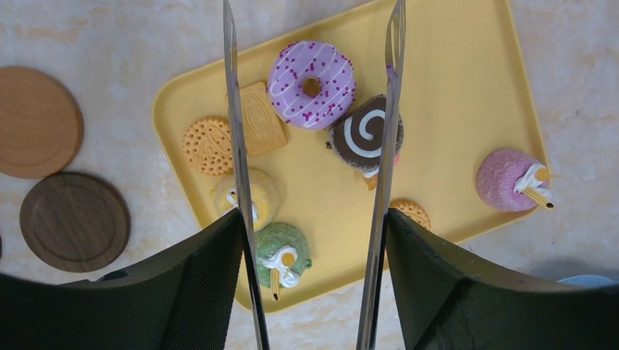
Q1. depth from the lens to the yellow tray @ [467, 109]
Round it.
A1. Approximately 11in.

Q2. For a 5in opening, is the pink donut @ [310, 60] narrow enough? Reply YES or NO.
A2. YES.

